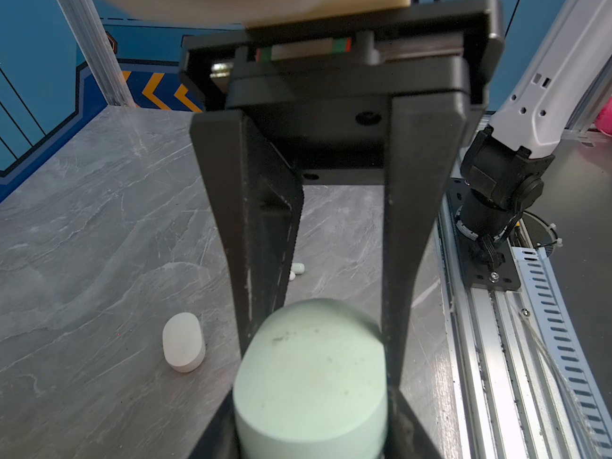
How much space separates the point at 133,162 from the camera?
0.594 metres

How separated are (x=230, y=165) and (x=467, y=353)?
14.49 inches

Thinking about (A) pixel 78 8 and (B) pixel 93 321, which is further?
(A) pixel 78 8

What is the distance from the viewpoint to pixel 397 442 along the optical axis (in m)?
0.075

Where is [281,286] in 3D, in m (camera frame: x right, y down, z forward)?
(-0.010, 0.022, 0.133)

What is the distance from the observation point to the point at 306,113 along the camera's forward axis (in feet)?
0.313

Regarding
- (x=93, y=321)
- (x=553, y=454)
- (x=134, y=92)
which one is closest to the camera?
(x=553, y=454)

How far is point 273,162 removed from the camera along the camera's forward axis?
4.67 inches

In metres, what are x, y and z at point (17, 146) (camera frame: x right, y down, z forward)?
(-0.521, -0.140, 0.583)

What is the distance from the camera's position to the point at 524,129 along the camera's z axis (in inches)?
12.84

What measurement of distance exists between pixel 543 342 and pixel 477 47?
397 millimetres

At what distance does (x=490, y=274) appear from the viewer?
0.413m

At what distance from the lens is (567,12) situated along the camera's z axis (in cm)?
28.1

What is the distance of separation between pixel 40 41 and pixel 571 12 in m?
0.820

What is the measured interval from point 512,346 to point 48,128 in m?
0.858

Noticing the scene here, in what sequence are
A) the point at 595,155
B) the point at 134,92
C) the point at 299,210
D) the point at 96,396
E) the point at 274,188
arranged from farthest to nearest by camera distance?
1. the point at 134,92
2. the point at 595,155
3. the point at 96,396
4. the point at 299,210
5. the point at 274,188

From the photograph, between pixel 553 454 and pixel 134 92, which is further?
pixel 134 92

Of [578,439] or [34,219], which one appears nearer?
[578,439]

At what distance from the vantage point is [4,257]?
0.464m

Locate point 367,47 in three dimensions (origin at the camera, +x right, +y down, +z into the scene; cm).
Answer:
(1.7, -4.8, 8.7)

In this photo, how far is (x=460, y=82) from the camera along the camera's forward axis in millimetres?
79

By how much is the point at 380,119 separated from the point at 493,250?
1.307 feet

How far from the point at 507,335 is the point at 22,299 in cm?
60.5
